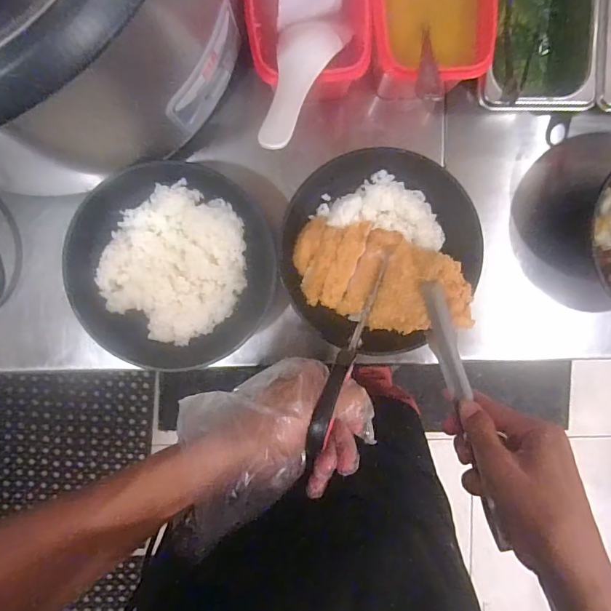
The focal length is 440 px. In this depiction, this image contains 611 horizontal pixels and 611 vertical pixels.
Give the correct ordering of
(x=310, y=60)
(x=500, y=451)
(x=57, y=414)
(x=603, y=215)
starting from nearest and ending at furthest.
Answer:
(x=500, y=451) → (x=310, y=60) → (x=603, y=215) → (x=57, y=414)

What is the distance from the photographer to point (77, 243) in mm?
392

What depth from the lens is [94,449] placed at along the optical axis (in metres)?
0.805

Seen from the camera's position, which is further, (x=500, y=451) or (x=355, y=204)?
(x=355, y=204)

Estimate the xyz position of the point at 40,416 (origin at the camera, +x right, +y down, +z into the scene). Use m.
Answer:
(-0.470, 0.197, 0.801)

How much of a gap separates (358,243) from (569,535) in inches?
10.42

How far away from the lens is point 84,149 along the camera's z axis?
1.328 feet

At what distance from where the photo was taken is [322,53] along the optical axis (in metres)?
0.369

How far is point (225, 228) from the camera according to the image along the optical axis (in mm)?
408

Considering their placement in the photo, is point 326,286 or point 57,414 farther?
point 57,414

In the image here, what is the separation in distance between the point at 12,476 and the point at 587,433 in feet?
4.831

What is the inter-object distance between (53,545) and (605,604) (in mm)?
308

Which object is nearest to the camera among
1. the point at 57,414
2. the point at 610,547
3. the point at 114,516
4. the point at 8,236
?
the point at 114,516

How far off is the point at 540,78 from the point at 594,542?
1.356ft

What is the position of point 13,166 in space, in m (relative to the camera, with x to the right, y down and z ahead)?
(-0.276, -0.132, 0.423)

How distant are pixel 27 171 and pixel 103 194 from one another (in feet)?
0.330

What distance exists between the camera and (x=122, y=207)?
0.411 metres

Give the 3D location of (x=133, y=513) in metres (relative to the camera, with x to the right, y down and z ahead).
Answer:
(-0.103, 0.125, 0.269)

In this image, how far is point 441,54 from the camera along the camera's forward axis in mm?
404

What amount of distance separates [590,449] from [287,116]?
1.466m

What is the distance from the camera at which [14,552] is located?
0.240 metres

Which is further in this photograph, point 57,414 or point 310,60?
point 57,414

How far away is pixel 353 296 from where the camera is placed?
1.299 feet
